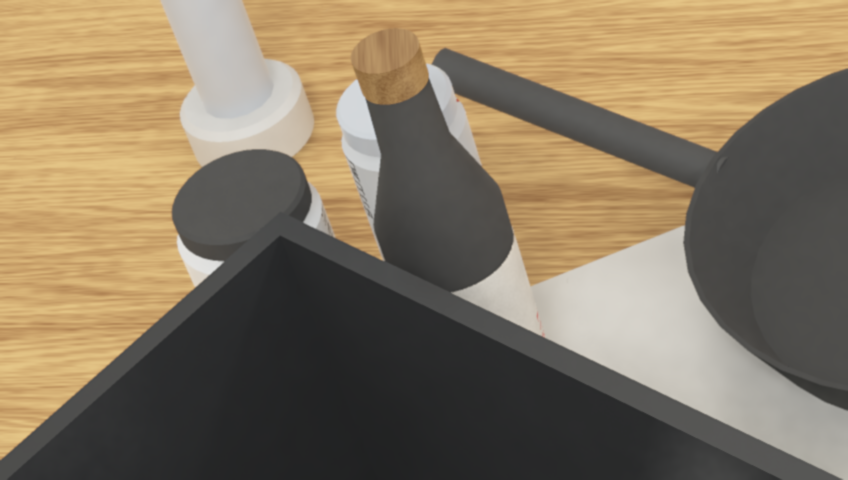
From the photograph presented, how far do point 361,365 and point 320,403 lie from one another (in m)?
0.038

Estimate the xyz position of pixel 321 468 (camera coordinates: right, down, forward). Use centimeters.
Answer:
(-4.8, 10.7, 100.2)

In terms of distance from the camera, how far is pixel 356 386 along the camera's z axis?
3.211 ft

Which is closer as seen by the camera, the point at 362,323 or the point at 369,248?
the point at 362,323

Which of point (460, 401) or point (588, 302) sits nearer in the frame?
point (460, 401)

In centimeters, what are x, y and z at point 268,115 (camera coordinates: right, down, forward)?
(-8.8, -7.1, 122.1)

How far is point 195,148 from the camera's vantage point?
124.2 centimetres

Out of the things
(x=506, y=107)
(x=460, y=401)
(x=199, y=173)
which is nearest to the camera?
(x=460, y=401)

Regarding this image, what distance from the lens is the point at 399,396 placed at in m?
0.952

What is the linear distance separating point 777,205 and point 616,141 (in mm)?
89

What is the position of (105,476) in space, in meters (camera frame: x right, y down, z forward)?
(-0.134, 0.099, 0.900)

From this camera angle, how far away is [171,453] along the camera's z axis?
0.925m

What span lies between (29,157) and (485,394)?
51.0 cm

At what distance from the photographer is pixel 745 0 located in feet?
4.090

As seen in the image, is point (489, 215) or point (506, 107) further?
point (506, 107)

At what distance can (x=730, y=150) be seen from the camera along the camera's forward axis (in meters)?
1.089

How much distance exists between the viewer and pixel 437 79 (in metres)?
1.009

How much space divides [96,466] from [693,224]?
1.082 ft

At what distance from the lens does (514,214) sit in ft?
3.807

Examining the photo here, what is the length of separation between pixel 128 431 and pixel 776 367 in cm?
29.4

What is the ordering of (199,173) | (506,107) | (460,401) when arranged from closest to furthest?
1. (460,401)
2. (199,173)
3. (506,107)

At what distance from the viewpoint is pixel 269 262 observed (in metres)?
0.929

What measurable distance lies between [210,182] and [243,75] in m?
0.170
